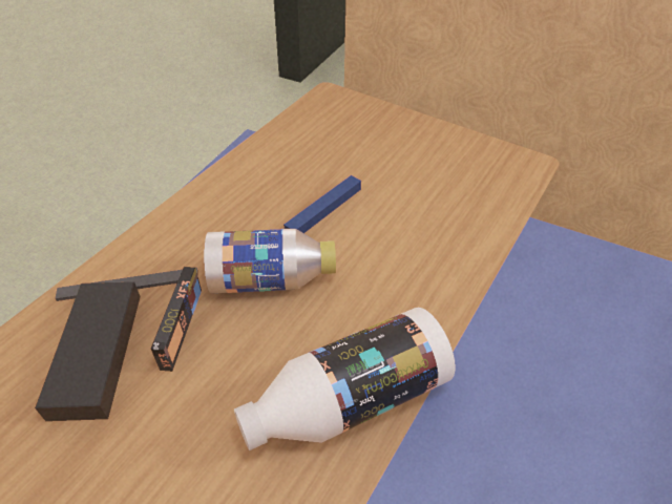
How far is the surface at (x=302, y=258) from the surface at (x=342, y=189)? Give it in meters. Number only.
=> 0.142
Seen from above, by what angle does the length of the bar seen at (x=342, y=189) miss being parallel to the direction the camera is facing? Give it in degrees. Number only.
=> 40
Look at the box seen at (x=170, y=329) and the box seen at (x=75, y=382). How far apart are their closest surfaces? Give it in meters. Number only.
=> 0.031
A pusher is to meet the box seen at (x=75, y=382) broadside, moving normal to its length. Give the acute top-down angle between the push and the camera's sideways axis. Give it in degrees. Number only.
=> 3
